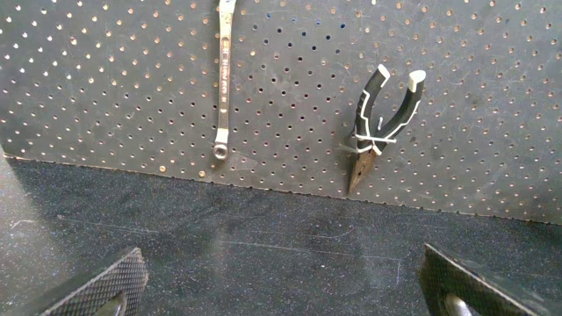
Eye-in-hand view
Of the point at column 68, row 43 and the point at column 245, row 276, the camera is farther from the point at column 68, row 43.
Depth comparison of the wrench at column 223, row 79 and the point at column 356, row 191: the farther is the point at column 356, row 191.
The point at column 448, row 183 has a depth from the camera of thirty-seven centimetres.
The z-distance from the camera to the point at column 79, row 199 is thirty-three centimetres.
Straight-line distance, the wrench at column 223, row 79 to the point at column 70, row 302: twenty-eight centimetres.
